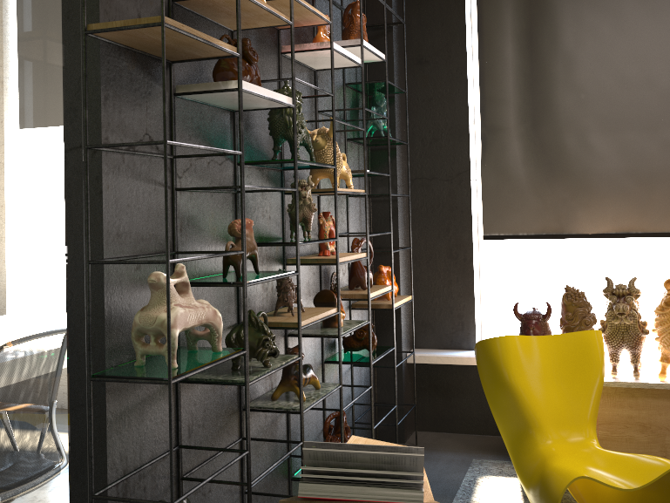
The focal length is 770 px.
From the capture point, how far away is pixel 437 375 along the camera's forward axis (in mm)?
5323

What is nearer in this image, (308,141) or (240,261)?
(240,261)

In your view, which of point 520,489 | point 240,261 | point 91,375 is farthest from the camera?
point 520,489

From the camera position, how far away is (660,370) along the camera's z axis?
170 inches

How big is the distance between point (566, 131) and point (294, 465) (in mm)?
2720

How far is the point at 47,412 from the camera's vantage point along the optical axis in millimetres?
2211

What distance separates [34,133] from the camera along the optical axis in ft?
7.01

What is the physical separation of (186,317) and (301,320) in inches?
34.5

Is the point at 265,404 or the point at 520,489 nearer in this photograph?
the point at 265,404

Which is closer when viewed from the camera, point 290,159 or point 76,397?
point 76,397

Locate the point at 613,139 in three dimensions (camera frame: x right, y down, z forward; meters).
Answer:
(1.78, -0.71, 4.86)

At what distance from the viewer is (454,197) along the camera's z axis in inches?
205

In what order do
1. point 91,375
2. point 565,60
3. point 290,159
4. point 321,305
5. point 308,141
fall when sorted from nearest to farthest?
point 91,375
point 290,159
point 308,141
point 321,305
point 565,60

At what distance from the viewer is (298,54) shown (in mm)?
3679

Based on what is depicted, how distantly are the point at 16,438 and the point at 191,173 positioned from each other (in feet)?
3.66

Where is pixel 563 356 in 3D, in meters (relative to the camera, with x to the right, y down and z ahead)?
(1.13, 0.52, 3.85)

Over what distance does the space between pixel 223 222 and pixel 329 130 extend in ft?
2.82

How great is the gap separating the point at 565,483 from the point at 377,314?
2135mm

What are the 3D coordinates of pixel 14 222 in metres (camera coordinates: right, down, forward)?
(-0.86, -0.08, 2.07)

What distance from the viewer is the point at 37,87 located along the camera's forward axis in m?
2.15

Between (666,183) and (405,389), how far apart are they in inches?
83.3

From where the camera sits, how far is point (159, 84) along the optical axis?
2627mm

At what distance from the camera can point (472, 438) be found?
5182 millimetres
